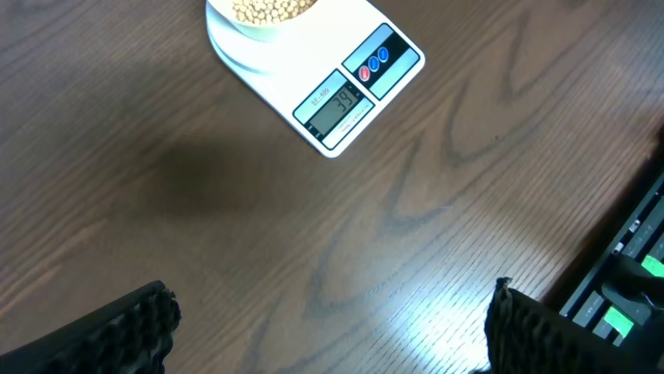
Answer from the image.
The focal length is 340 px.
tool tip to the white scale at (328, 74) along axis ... 11 in
